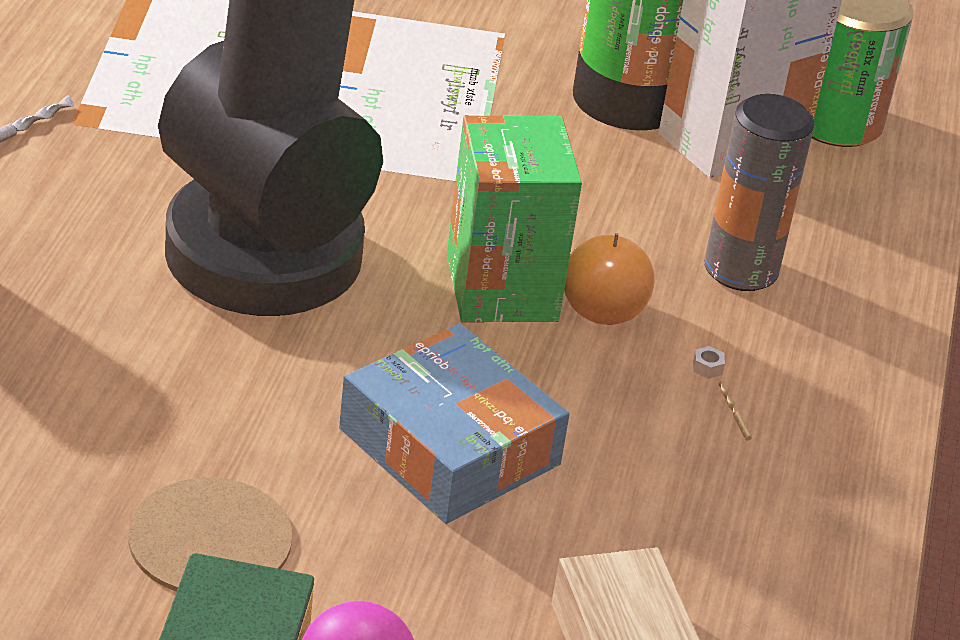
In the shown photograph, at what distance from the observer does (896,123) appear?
1.781 m

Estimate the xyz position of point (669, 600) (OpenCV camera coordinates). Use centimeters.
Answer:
(10.7, 15.8, 129.6)

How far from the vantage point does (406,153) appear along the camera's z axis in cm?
167.9

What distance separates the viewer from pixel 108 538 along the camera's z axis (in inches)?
52.83

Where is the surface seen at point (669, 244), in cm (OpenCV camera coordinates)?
(13.4, -5.3, 162.6)

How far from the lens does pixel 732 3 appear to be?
1.614m

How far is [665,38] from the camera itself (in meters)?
1.686

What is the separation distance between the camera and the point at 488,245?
1.494 metres

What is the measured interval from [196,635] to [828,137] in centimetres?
72.1

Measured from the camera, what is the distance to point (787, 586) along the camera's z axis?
1.371m

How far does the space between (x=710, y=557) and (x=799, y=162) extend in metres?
0.297

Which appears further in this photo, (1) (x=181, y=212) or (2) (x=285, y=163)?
(1) (x=181, y=212)

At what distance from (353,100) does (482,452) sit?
443mm

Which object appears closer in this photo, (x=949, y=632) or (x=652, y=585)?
(x=652, y=585)

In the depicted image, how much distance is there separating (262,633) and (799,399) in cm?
43.7

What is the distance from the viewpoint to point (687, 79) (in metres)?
1.684

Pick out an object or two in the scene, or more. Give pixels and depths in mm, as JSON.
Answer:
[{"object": "can", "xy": [861, 71], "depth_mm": 1700}]

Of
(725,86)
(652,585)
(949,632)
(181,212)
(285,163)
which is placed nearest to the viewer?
(652,585)
